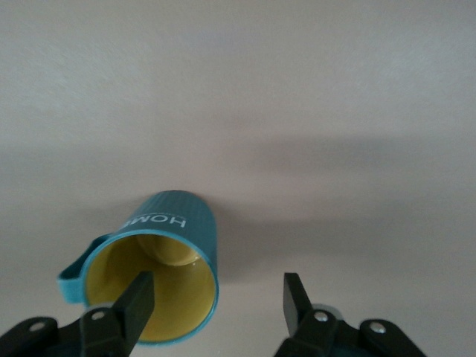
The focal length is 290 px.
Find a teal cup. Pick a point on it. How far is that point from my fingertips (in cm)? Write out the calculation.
Where the fingertips would meet: at (220, 284), depth ~ 16.4 cm
Teal cup: at (101, 271), depth ~ 19.8 cm
Forward = object depth - fingertip depth = 19.8 - 16.4 = 3.4 cm
Right of the fingertips ~ -8.5 cm
Down from the fingertips ~ 0.4 cm
Total distance = sqrt(forward**2 + right**2 + down**2) = sqrt(3.4**2 + (-8.5)**2 + 0.4**2) = 9.2 cm
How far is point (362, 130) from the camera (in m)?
0.252
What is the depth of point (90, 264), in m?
0.177
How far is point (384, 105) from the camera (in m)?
0.248
